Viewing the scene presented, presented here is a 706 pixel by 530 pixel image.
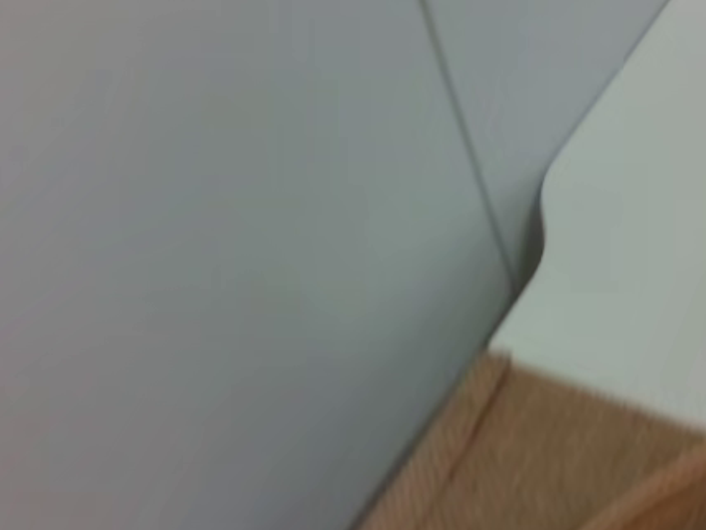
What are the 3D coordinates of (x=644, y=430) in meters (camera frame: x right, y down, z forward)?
(0.085, 0.049, 0.304)

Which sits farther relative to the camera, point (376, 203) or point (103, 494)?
point (376, 203)

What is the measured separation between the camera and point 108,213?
0.26 meters

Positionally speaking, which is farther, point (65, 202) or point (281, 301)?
point (281, 301)

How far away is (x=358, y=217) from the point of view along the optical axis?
1.124 feet

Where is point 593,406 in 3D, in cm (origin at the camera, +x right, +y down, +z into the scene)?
(7.4, 4.4, 32.0)

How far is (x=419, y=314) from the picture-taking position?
1.267 feet

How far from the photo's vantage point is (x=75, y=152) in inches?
9.75

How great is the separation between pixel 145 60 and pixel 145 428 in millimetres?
106

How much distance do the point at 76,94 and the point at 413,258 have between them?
16.2cm

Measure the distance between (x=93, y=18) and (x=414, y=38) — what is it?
13.2 centimetres

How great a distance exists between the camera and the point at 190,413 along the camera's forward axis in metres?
0.30

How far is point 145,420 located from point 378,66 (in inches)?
5.38

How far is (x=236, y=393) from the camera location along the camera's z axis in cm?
31.5

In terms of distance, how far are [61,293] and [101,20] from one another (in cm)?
6.9

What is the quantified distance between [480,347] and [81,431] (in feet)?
0.66

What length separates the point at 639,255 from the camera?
1.256ft

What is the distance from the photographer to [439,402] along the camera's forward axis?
41.1 centimetres

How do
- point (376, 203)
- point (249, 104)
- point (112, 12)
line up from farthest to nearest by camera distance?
point (376, 203) > point (249, 104) > point (112, 12)

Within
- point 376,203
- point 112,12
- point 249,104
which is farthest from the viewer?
point 376,203

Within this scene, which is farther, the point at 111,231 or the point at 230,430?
the point at 230,430

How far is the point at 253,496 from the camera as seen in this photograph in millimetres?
334

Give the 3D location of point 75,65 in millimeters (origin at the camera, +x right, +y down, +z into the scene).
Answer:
(-68, -49, 242)
